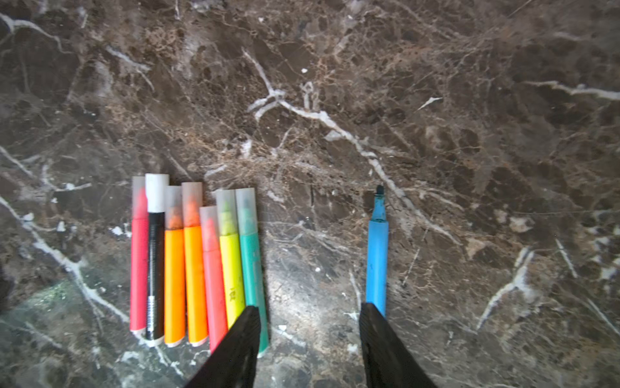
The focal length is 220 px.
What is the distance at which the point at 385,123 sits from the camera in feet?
0.57

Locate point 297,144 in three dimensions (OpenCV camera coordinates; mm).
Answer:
(-9, -38, 182)

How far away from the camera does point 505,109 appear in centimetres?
16.2

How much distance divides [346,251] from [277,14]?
7.57 inches

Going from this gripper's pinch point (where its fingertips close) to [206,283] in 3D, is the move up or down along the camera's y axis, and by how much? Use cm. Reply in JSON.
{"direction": "down", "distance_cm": 2.3}

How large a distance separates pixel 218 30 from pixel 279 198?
0.14 meters

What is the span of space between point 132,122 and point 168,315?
0.547 feet

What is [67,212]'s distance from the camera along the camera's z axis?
0.21 m

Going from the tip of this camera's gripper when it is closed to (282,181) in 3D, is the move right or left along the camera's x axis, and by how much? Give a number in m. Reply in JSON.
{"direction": "left", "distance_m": 0.023}

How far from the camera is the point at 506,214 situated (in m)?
0.17

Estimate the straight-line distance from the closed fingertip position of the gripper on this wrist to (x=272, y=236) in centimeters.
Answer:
10.0

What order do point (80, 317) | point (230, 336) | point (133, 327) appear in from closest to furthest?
point (230, 336) → point (133, 327) → point (80, 317)

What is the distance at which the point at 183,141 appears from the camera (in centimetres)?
19.5

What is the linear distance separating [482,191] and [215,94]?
23.0 cm

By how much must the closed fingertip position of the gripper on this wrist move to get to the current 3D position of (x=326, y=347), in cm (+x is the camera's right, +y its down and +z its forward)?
(1.5, 7.3, 9.1)

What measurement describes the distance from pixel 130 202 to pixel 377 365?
0.781ft

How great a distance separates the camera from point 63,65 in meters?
0.21

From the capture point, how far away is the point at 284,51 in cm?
18.0

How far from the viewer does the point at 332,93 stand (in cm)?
17.7

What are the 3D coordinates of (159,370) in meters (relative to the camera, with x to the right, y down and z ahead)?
(-0.146, 0.161, 0.211)

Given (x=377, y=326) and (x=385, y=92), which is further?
(x=385, y=92)

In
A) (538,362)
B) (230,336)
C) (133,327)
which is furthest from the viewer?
(133,327)

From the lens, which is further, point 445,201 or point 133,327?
point 133,327

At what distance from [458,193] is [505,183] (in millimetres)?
34

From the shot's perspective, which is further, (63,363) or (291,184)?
(63,363)

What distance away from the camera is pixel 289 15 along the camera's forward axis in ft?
0.58

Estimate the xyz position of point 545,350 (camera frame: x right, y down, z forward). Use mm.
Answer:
(182, 112, 166)
